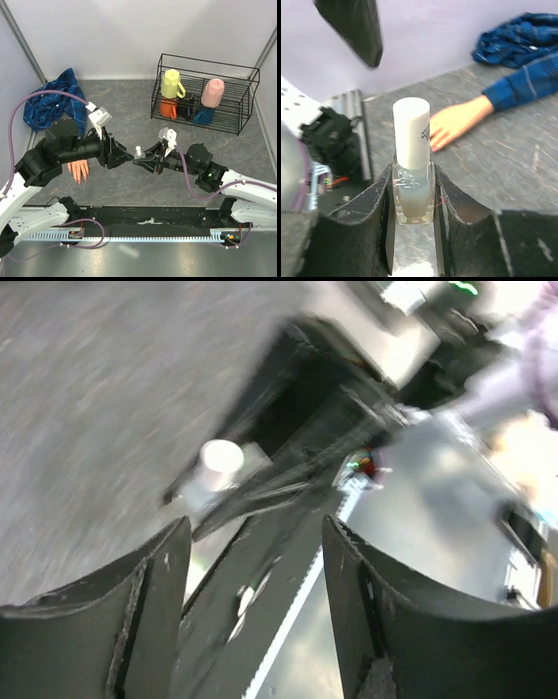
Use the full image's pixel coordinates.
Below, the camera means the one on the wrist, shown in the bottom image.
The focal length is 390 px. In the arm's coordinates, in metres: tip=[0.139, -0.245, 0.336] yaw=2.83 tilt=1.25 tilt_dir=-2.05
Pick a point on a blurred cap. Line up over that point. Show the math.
Blurred cap: pixel (221, 457)
Where the gripper would land: (123, 579)
Gap right in the image ≈ -0.008 m (measured parallel to the ground, though from here the point appears right of the landing spot)
Gap up in the image ≈ 0.032 m
Image right, in the arm's axes = (cos(yaw), sin(yaw)) = (cos(2.83), sin(2.83)) = (-0.952, 0.307)
Image up, in the arm's axes = (-sin(yaw), cos(yaw)) = (-0.307, -0.952)
Move = gap right * image right + gap up * image up = -0.008 * (-0.952, 0.307) + 0.032 * (-0.307, -0.952) = (-0.002, -0.033) m
New position = tip + move = (0.139, -0.245) + (-0.002, -0.033) = (0.137, -0.278) m
Distance to move = sqrt((-0.002)^2 + (-0.033)^2) = 0.033 m
Already lined up (within 0.02 m)? 0.033 >= 0.02, so no
